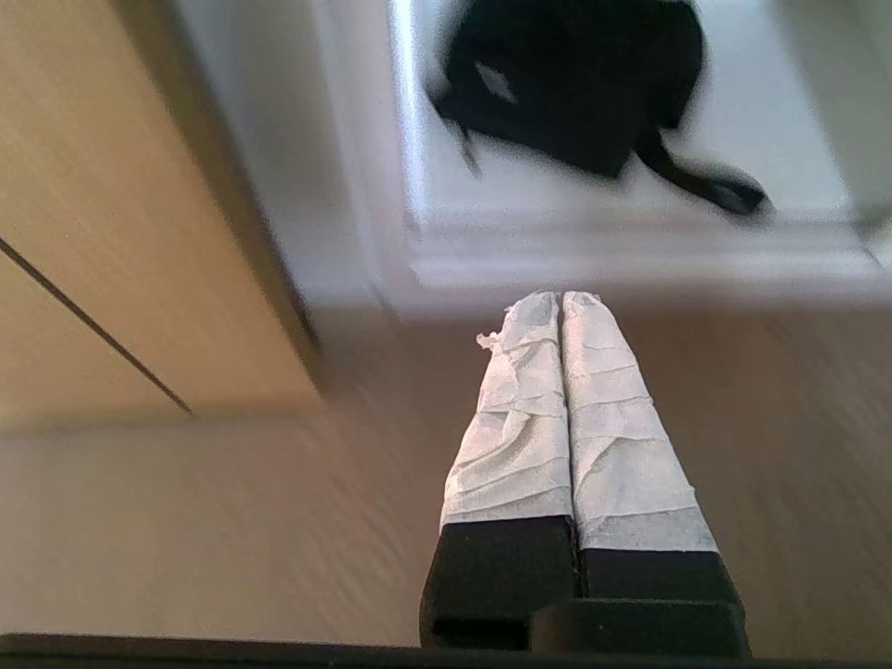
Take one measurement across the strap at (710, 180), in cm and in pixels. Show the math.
True size ≈ 18.8 cm
Opposite edges: (638, 142), (759, 206)
Size in pixels = √((759 − 638)² + (206 − 142)²) = 137 px
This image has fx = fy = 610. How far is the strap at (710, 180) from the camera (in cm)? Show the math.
Distance from the camera = focal length × true size ÷ size in pixels = 610 × 18.8 ÷ 137 = 83.7 cm
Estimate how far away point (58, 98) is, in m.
0.320
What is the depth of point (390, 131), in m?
0.528
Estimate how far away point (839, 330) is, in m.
0.868
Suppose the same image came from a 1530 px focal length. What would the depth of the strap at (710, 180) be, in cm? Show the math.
Distance from the camera = focal length × true size ÷ size in pixels = 1530 × 18.8 ÷ 137 = 210.0 cm
